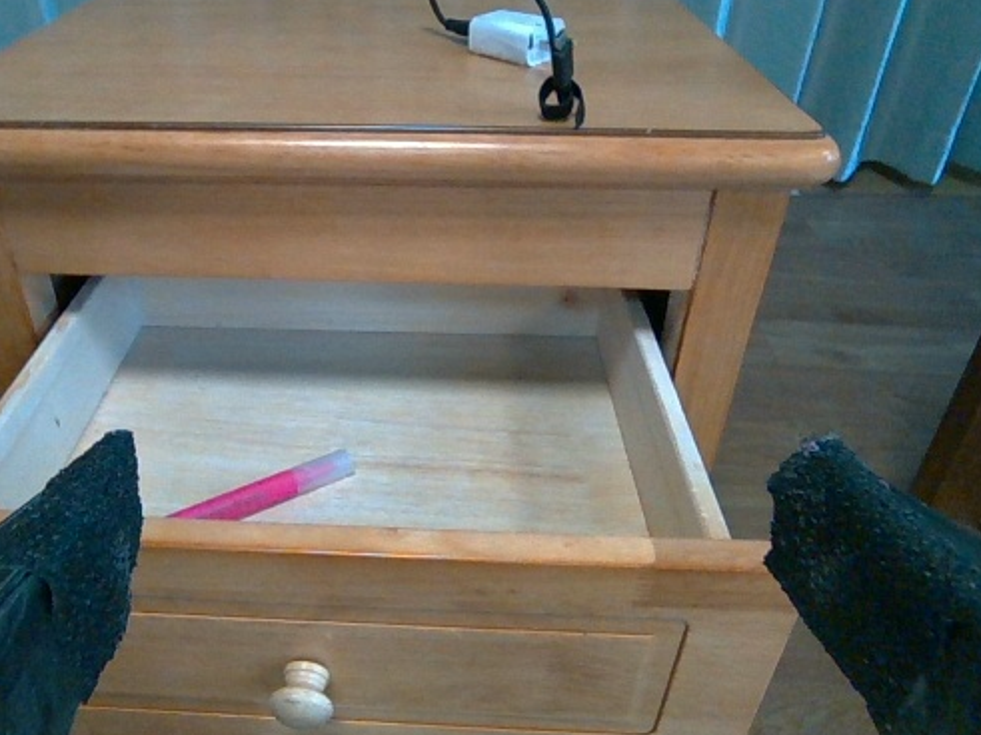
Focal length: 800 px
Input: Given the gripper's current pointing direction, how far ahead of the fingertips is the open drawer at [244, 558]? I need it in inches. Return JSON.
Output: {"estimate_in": 4.8}
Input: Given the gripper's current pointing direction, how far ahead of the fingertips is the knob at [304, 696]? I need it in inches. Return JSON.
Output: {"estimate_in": 4.3}
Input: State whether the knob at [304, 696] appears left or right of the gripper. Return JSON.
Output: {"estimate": "left"}
